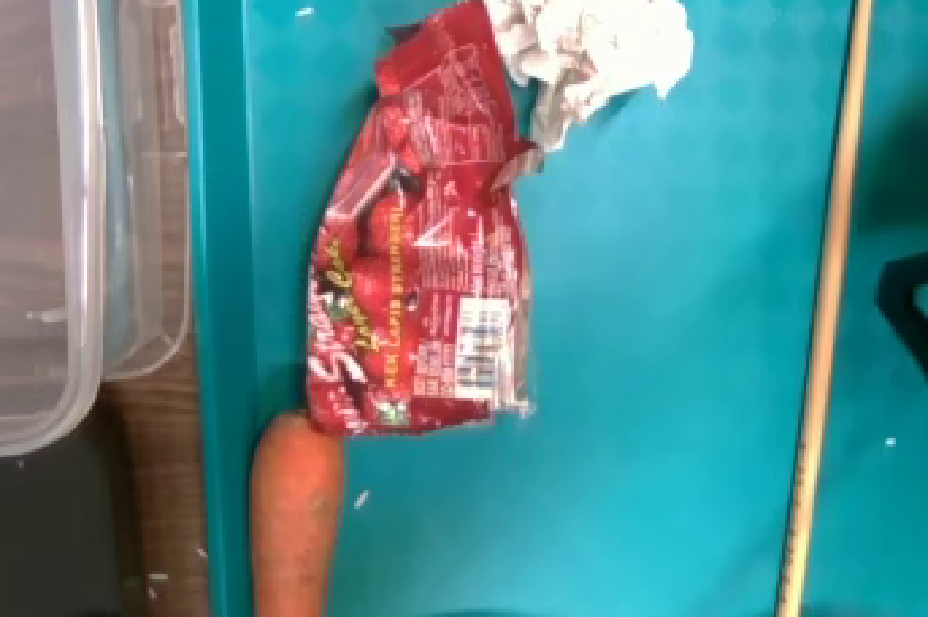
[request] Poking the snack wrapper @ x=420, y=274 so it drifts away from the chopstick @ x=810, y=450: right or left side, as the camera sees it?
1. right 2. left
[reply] 1.
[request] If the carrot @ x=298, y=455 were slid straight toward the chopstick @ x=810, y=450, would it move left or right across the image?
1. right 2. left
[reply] 1.
